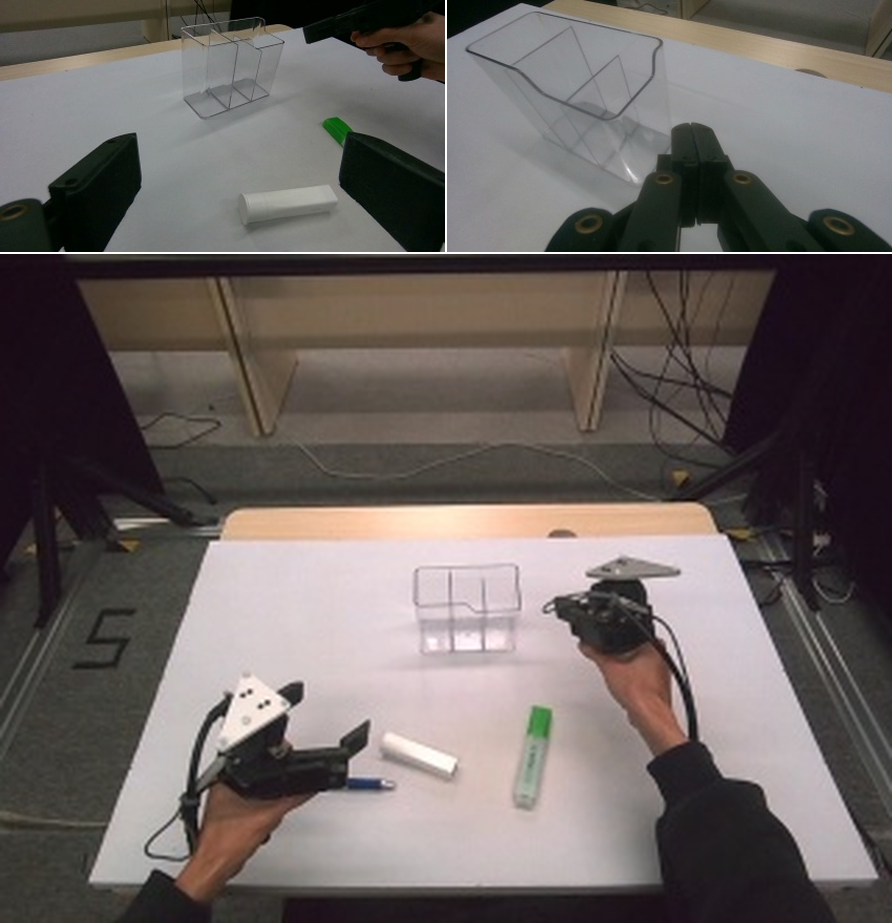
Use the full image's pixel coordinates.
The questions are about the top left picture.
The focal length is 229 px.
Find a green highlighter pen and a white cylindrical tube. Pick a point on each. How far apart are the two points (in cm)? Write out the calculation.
Green highlighter pen: pixel (336, 129), depth ≈ 29.5 cm
White cylindrical tube: pixel (287, 203), depth ≈ 20.0 cm
Difference in the image plane ≈ 11.0 cm
Depth difference = 29.5 - 20.0 = 9.5 cm
Total distance = sqrt(difference in the image plane^2 + depth difference^2) = sqrt(11.0^2 + 9.5^2) = 14.5 cm
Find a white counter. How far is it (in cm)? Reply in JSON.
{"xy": [105, 105], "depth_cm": 31.1}
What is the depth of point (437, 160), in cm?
28.6
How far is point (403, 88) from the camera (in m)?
0.417
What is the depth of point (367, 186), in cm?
8.1
